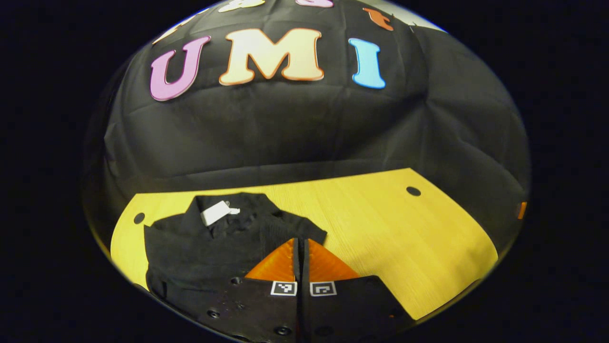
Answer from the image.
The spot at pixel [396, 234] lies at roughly 23.9cm from the camera.
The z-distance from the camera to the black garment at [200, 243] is 19.9cm.
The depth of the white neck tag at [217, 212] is 28.0cm.
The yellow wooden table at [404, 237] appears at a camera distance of 22.6cm.
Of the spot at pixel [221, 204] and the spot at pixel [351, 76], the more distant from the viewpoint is the spot at pixel [351, 76].
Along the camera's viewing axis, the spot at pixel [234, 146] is 45.0cm out.
